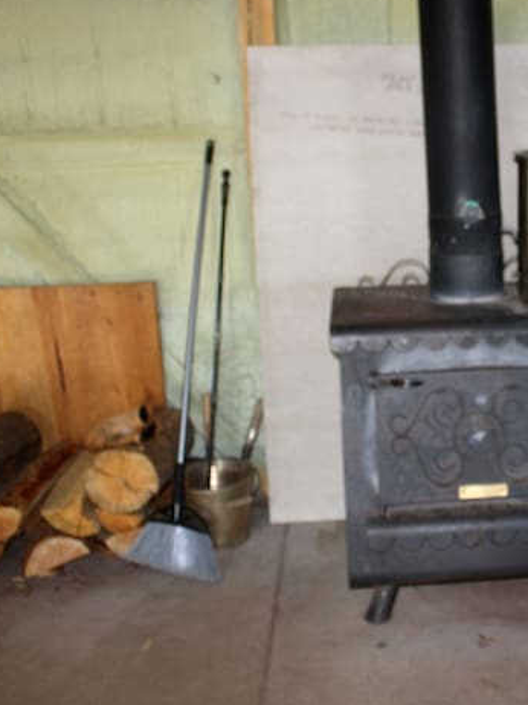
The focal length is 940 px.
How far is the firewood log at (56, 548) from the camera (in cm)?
260.9
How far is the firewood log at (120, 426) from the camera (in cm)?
277.7
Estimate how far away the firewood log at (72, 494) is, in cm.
259.0
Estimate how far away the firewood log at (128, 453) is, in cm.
260.0
